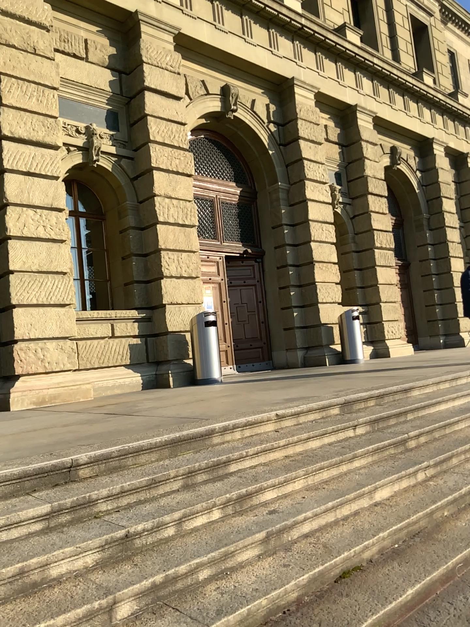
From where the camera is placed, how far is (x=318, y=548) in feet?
9.28

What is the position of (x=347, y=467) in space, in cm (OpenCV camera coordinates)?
(83, 118, 378)

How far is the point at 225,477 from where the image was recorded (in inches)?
132

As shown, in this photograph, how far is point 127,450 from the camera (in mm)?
3438

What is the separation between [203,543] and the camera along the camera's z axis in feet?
8.79

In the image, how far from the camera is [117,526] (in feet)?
8.74

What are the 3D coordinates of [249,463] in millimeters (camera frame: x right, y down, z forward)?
(109, 1081, 3590)

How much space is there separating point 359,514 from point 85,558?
1.68 m

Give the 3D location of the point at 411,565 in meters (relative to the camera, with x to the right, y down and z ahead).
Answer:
(0.94, 1.38, 2.76)

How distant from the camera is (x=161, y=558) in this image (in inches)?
99.3

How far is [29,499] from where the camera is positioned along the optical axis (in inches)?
108

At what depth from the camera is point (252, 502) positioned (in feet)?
10.2

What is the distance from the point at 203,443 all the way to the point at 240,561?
1190 mm

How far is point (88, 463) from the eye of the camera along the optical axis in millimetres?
3166
